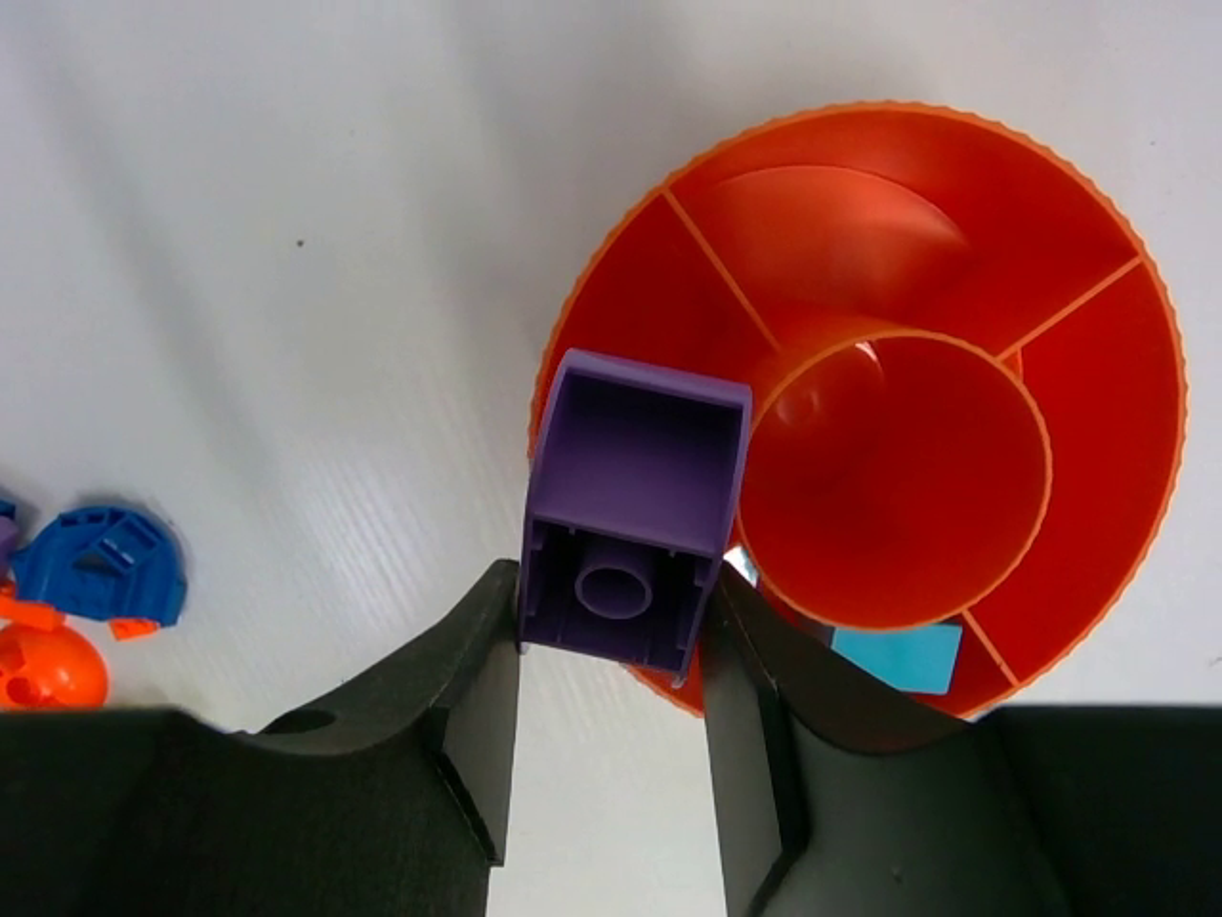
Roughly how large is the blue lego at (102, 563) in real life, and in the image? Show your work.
Physical size ~ 5.9 cm
Edges: (12, 555), (181, 570)
Size in pixels = sqrt((181 - 12)**2 + (570 - 555)**2) = 170 px
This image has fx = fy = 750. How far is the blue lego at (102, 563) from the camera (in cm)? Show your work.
Depth = focal length * physical size / size in pixels = 750 * 5.9 / 170 = 26.0 cm
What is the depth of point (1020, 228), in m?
0.187
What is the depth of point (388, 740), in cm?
6.4
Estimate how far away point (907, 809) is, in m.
0.049
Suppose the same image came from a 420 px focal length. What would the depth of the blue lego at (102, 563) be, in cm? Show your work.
Depth = focal length * physical size / size in pixels = 420 * 5.9 / 170 = 14.6 cm
